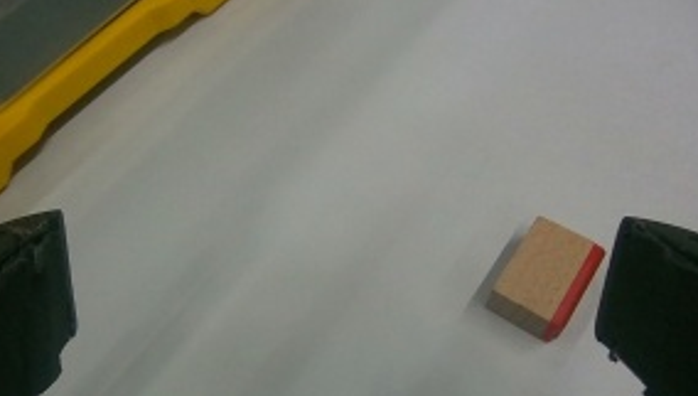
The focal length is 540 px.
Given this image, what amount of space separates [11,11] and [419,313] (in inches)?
8.23

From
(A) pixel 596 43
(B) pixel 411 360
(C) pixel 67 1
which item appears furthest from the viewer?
(A) pixel 596 43

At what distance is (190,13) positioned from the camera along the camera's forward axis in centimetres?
29.8

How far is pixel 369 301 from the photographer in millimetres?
196

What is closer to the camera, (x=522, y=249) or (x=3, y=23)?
(x=522, y=249)

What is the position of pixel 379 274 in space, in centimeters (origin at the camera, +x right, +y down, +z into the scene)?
(1.1, 2.9, 20.2)

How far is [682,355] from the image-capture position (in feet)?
0.255

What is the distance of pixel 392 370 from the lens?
181mm

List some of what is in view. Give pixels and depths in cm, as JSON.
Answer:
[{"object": "block", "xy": [546, 276], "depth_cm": 18.3}]

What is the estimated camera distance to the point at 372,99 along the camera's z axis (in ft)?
0.832

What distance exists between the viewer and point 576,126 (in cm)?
23.9

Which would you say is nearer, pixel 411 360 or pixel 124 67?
pixel 411 360

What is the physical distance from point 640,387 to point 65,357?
19.7 cm

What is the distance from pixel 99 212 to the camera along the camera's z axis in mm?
223

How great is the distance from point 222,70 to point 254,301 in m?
0.131

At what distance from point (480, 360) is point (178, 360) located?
0.105 meters

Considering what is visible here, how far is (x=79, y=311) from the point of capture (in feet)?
0.643

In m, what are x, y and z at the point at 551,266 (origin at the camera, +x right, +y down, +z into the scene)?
(0.066, 0.023, 0.185)
